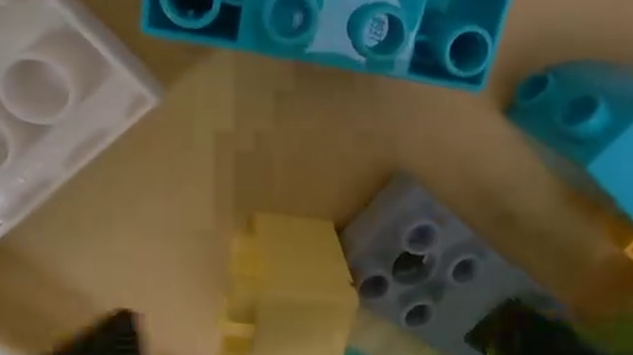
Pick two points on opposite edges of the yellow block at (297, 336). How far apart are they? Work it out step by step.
Physical size ≈ 2.7 cm
Opposite edges: (222, 327), (345, 342)
Size in pixels = √((345 − 222)² + (342 − 327)²) = 124 px
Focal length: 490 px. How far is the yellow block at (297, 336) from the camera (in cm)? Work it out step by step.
Depth = focal length × physical size ÷ size in pixels = 490 × 2.7 ÷ 124 = 10.7 cm
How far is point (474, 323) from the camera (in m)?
0.130
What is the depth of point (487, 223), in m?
0.137
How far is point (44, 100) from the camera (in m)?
0.098
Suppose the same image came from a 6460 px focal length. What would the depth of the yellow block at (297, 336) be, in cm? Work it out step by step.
Depth = focal length × physical size ÷ size in pixels = 6460 × 2.7 ÷ 124 = 140.7 cm
